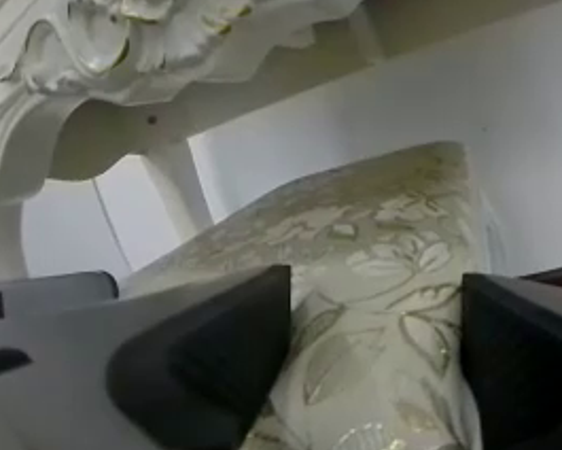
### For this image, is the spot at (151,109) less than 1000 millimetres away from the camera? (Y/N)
Y

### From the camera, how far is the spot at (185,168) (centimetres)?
approximately 64.2 centimetres

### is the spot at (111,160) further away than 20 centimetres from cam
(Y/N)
Y

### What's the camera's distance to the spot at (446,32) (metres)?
approximately 0.299 metres

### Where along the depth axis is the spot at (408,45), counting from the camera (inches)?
approximately 12.8 inches

